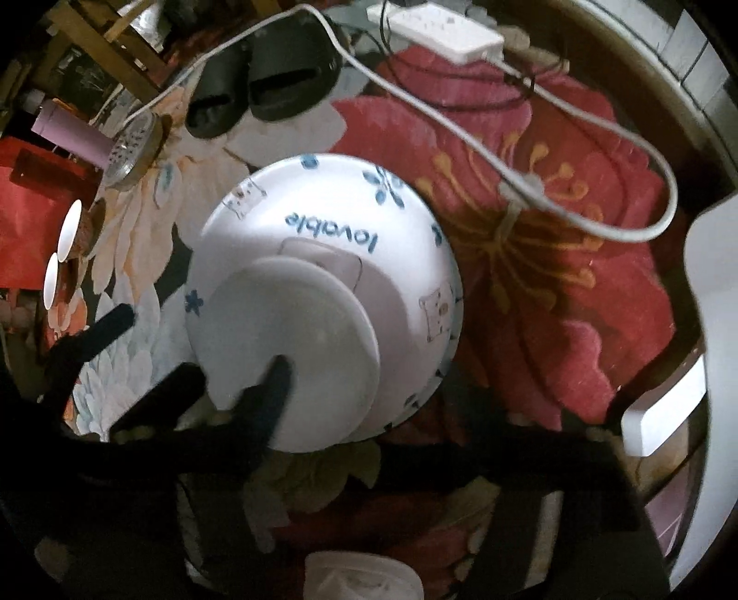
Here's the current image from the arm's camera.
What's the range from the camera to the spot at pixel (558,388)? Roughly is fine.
The spot at pixel (558,388) sits about 18 centimeters away.

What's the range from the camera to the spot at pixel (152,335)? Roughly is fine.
The spot at pixel (152,335) sits about 26 centimeters away.

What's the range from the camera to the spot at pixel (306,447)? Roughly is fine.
The spot at pixel (306,447) sits about 14 centimeters away.

